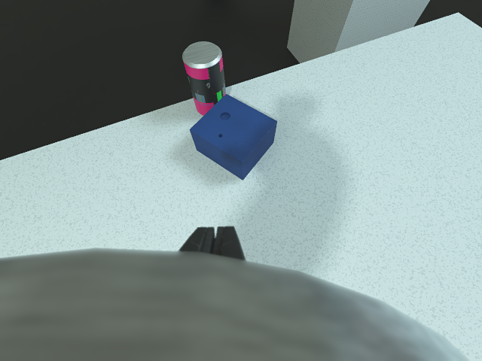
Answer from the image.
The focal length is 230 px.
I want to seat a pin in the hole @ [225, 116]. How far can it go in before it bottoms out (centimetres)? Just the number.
0.6

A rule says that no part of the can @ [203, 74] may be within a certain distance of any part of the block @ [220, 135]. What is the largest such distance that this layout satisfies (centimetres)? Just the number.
1.5

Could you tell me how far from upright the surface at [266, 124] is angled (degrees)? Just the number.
89

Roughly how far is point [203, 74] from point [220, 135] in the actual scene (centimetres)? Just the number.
10.4

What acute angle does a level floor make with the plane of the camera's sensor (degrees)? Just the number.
26

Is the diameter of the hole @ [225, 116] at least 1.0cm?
Yes.

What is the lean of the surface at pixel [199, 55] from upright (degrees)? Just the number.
90

